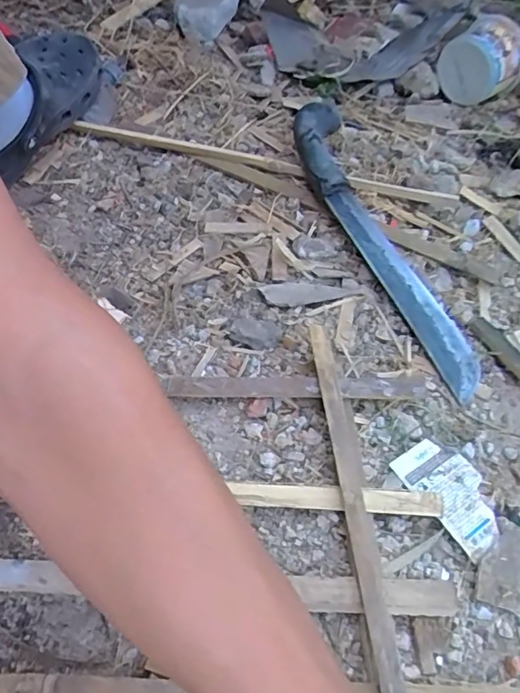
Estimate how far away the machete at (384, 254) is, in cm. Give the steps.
Edge pixels: (301, 107), (468, 401)
Actual span ≈ 35.1 cm
Span in pixels = √((468 - 301)² + (401 - 107)²) = 338 px
Focal length ≈ 530 px
Depth = focal length · actual span / span in pixels = 530 · 35.1 / 338 = 55.0 cm
